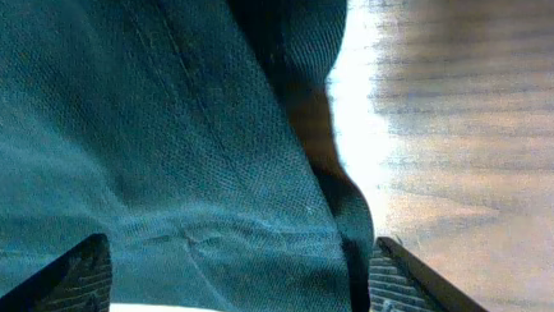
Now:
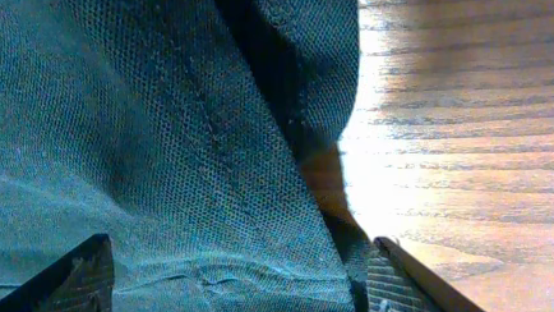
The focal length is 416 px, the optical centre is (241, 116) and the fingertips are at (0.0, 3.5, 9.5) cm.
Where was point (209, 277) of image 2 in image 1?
[194, 236]
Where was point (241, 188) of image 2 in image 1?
[218, 129]
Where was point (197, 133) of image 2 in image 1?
[166, 66]
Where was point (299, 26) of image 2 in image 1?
out of view
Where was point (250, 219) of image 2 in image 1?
[229, 163]
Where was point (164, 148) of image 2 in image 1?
[129, 83]
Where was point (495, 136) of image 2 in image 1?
[495, 74]
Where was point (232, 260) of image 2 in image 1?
[217, 216]
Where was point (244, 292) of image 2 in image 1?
[232, 250]
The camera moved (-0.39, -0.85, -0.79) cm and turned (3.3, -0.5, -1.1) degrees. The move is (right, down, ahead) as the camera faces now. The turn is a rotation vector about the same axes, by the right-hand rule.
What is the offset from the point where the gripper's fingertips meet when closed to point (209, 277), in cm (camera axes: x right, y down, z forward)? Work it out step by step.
Match in image 1: (194, 236)
Lens distortion: small
Without the rotation = (194, 236) rotated by (-3.3, 0.5, 1.1) degrees = (194, 261)
Disparity in y = 261 - 277 = -16 px
Pixels from centre = 261 - 116 = 145 px
Depth = (focal length * move down - pixels from centre * move ahead) / disparity = (416 * (-0.85) - 145 * (-0.79)) / (-16) = (-353.6 - (-114.55)) / (-16) = -239.05 / (-16) = 14.9 cm
Right of the camera = (x - centre x) * depth / focal length = (209 - 241) * 14.9 / 416 = -1.1 cm
Down from the camera = (y - centre y) * depth / focal length = (277 - 116) * 14.9 / 416 = 5.8 cm
From the fingertips = (right, down, depth) - fingertips = (-1.1, 5.8, 14.9) - (0.0, 3.5, 9.5) = (-1.1, 2.3, 5.4) cm
Between the fingers? no
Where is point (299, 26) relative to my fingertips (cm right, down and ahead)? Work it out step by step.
Match in image 1: out of view, so can't triangulate
Depth ≈ 9.4 cm
Right of the camera = (x - centre x) * depth / focal length = (299 - 241) * 9.4 / 416 = 1.3 cm
Down from the camera = (y - centre y) * depth / focal length = (26 - 116) * 9.4 / 416 = -2.0 cm
From the fingertips = (right, down, depth) - fingertips = (1.3, -2.0, 9.4) - (0.0, 3.5, 9.5) = (1.3, -5.5, -0.1) cm
Between the fingers? no
